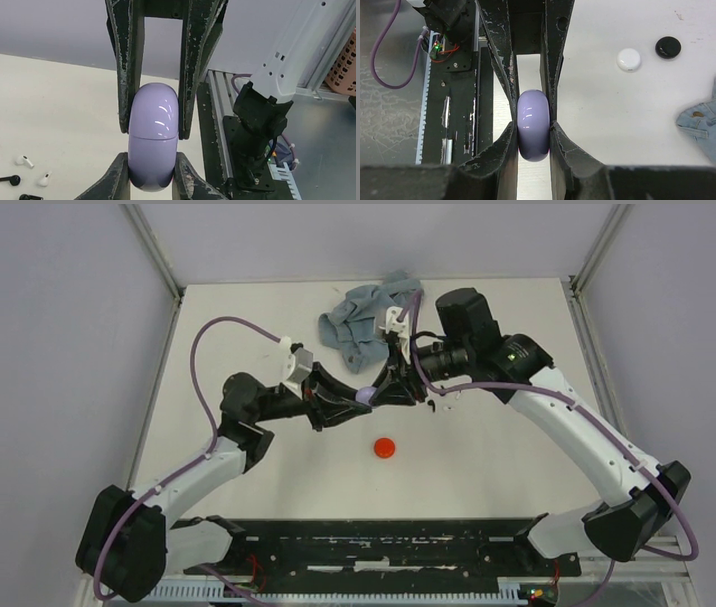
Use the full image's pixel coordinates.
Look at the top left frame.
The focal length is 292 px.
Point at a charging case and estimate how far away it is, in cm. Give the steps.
Location: (153, 132)
Opposite edges: (153, 82), (153, 191)
Size in the image = 191 - 82 = 109 px
Actual size ≈ 4.6 cm
Distance from the camera = focal length × actual size / size in the image = 292 × 4.6 / 109 = 12.3 cm
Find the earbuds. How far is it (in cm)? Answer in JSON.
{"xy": [9, 179], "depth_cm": 44.6}
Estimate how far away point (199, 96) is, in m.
0.725
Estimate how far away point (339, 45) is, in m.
0.732
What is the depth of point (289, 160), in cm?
57.7
